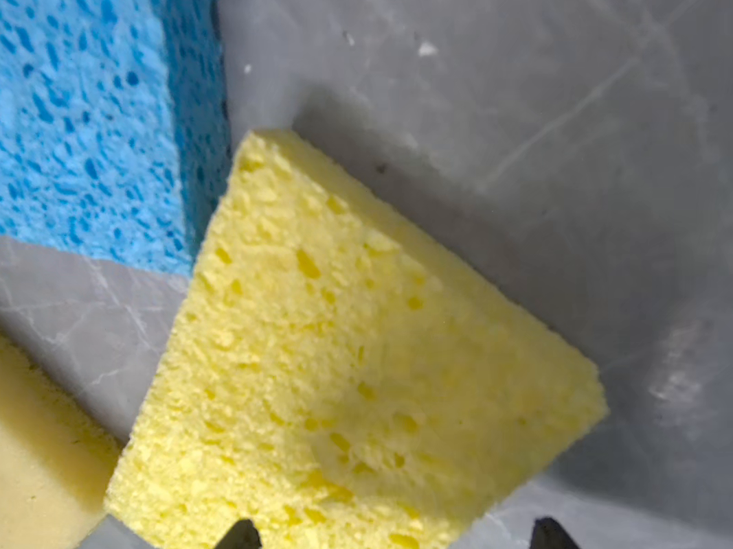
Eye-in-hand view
camera depth of pixel (466, 241):
90 mm.
blue sponge position in the image:
(37, 58)
